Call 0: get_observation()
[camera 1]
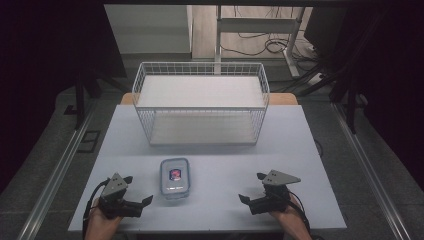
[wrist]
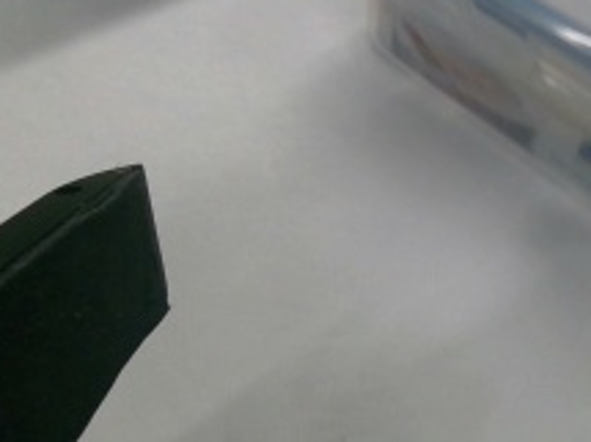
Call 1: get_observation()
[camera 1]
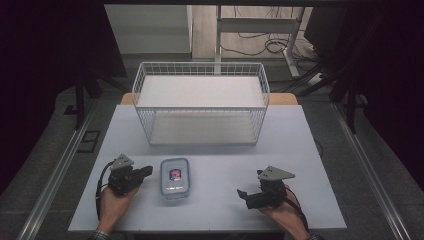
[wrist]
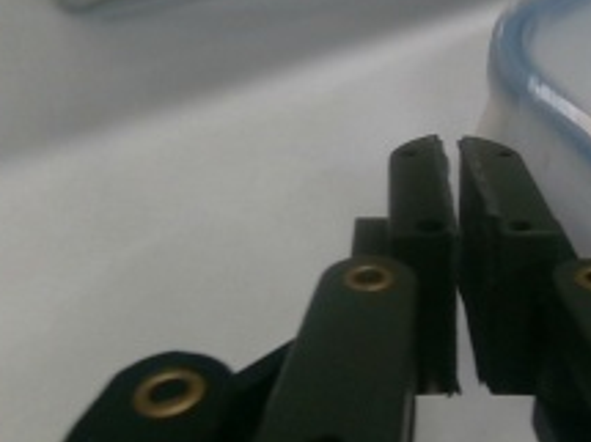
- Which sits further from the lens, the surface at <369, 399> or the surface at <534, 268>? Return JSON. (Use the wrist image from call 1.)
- {"answer": "surface at <534, 268>"}
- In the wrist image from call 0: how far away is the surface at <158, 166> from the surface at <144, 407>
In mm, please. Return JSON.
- {"answer_mm": 65}
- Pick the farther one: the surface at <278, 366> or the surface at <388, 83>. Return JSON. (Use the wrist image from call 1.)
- {"answer": "surface at <388, 83>"}
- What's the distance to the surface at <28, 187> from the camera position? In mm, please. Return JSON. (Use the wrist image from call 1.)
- {"answer_mm": 153}
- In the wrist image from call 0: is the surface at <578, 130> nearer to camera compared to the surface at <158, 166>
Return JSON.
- {"answer": true}
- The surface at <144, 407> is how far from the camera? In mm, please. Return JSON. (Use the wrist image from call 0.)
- {"answer_mm": 133}
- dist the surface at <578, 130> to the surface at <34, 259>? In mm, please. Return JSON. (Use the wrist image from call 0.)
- {"answer_mm": 120}
